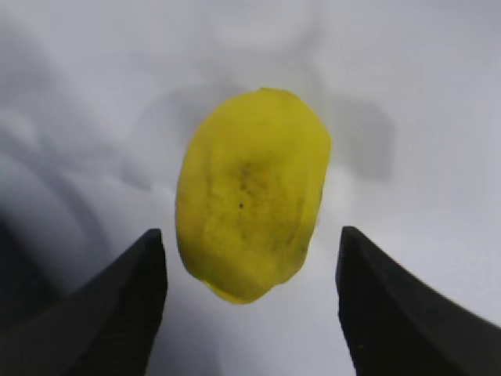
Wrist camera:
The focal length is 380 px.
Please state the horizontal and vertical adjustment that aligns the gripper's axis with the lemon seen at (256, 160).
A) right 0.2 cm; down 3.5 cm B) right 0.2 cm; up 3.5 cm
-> B
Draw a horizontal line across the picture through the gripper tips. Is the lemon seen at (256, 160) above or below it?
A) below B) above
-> B
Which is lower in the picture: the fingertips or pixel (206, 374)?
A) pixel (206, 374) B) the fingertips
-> A
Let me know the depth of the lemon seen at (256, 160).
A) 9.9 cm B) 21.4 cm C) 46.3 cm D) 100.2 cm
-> A
